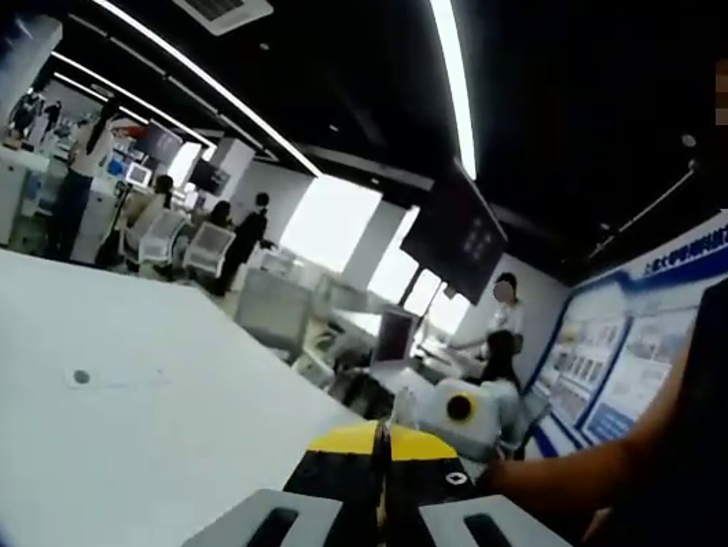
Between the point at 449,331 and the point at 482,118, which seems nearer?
the point at 482,118

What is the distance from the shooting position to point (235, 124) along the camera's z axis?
15.010 feet

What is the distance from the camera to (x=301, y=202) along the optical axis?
548.9cm

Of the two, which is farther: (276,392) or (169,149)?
(169,149)

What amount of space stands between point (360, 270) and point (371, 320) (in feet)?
7.499

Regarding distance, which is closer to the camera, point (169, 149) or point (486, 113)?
point (486, 113)

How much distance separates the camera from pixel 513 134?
2.110 m

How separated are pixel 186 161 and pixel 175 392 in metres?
6.307

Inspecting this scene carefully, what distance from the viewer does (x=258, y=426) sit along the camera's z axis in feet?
1.797

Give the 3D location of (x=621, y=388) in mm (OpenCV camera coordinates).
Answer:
(1701, 749, 1238)

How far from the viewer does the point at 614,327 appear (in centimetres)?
178.4

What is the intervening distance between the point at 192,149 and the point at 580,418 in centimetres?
747.5

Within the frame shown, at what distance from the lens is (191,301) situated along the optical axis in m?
0.992

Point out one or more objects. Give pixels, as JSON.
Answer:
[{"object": "table", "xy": [95, 439]}]

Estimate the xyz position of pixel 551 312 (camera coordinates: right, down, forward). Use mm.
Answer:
(2738, 554, 3590)

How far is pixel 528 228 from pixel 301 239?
3.872 meters

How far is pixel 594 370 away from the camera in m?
1.785

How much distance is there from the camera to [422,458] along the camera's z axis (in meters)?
0.078
